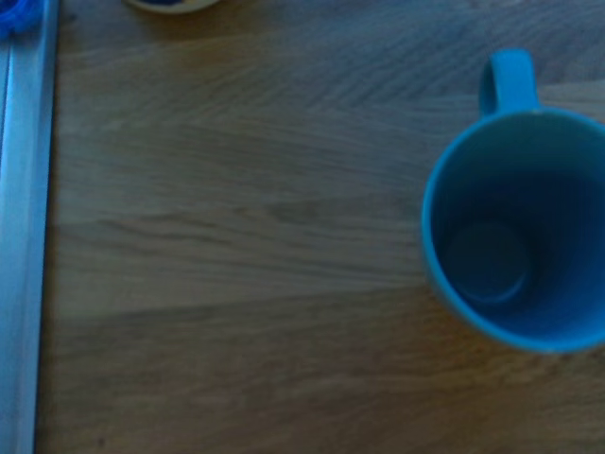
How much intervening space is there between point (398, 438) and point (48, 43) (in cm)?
30.8

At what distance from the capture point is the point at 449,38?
0.34m

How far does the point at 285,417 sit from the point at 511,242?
15.0 centimetres

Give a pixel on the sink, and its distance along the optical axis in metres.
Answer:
(19,236), 0.324 metres

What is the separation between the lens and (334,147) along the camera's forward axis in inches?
12.87

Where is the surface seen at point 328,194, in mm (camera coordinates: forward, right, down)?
(320, 10, -20)

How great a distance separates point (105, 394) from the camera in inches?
11.94

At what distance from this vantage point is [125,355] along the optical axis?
307 millimetres

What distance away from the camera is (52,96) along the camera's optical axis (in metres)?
0.34

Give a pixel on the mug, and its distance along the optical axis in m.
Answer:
(515,227), 0.297 m

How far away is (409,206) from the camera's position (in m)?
0.32

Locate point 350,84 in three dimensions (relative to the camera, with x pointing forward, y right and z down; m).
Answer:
(0.335, 0.023, -0.086)

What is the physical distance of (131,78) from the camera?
34.5cm

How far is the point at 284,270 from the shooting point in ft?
1.02

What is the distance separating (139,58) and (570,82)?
10.00 inches

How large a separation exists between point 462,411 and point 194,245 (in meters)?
0.17
